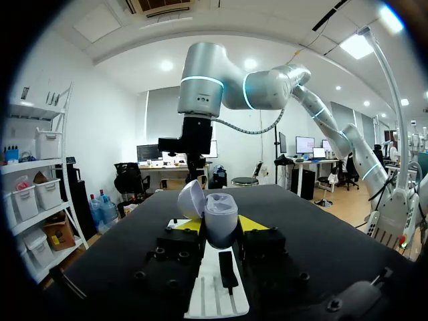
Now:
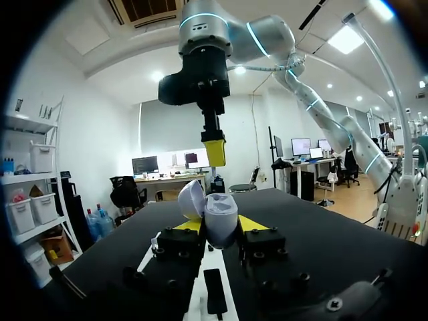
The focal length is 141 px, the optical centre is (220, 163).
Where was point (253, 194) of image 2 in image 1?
[254, 190]
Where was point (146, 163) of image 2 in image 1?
[151, 150]
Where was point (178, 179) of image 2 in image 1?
[182, 168]
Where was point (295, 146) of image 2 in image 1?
[299, 144]
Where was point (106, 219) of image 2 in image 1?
[109, 204]
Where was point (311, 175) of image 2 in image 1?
[312, 174]
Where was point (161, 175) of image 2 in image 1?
[165, 163]
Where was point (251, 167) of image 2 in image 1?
[254, 161]
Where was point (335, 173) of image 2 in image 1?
[336, 175]
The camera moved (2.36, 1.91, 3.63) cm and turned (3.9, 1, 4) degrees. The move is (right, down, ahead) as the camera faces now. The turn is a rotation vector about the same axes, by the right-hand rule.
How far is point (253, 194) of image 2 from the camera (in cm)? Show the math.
Match in image 1: (254, 190)
Lens distortion: small
Corrected for the turn = (254, 190) rotated by (-3.9, -1, -4) degrees = (254, 198)
Shift in y = 198 - 194 = 4 px, too small to triangulate
Depth: about 65.5 cm
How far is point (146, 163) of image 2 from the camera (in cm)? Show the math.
Match in image 1: (151, 150)
Lens distortion: too large to triangulate
Depth: about 251.9 cm
